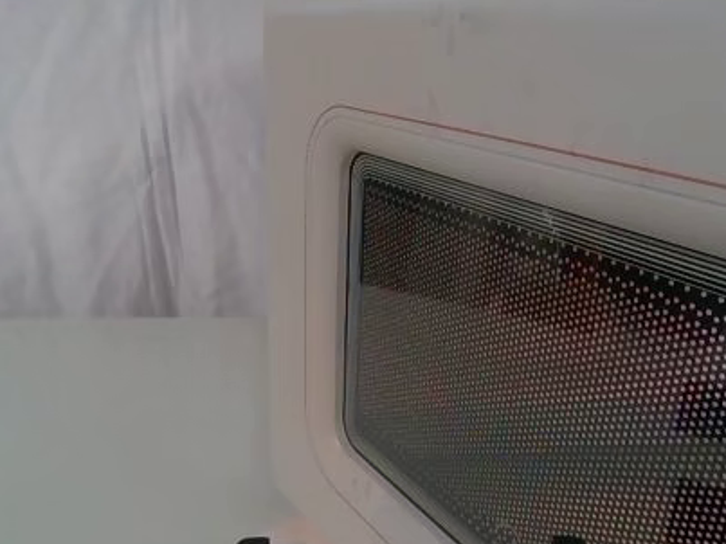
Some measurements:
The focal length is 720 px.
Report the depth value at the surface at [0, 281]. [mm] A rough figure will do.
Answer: ~686 millimetres.
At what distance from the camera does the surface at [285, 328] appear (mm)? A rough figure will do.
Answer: ~325 millimetres.
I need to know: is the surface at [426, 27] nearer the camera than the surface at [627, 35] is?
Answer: No.
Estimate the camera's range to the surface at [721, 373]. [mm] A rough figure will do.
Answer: ~160 millimetres.
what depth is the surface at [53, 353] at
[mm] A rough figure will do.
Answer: ~560 millimetres.
